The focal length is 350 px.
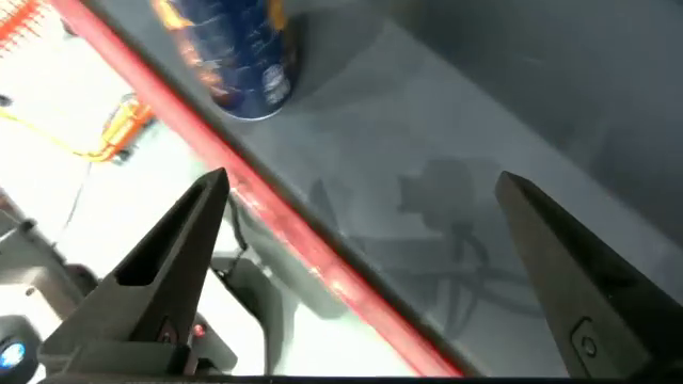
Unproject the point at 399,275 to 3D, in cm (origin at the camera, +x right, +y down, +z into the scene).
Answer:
(4.2, 5.6, 23.4)

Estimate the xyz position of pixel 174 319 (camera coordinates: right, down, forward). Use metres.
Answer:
(-0.039, 0.031, 0.083)

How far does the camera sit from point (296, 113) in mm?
256

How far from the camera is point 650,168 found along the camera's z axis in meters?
0.250

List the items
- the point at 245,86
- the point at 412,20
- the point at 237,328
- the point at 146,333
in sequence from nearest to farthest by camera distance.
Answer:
1. the point at 146,333
2. the point at 245,86
3. the point at 412,20
4. the point at 237,328

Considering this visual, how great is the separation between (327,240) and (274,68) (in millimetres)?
117

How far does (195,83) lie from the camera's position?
0.258m

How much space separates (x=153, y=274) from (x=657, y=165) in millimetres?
328

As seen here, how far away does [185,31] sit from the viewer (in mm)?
168

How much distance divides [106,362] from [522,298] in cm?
24.3

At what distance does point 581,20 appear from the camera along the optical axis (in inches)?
10.88

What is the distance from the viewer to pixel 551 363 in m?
0.227

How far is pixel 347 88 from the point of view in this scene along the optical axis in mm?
261

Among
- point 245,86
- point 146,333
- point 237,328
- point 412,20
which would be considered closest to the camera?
point 146,333

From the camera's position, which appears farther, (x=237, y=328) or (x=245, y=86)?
(x=237, y=328)

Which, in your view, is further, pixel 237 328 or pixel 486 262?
pixel 237 328

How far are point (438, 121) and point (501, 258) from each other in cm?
10.7

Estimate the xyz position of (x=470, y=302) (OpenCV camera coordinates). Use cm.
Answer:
(8.9, 7.4, 23.2)

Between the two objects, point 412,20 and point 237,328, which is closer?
point 412,20

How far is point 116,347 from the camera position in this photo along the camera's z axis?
6.2 cm

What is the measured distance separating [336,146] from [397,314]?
12.3 centimetres

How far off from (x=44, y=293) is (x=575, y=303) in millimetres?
404

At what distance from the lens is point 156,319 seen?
74mm
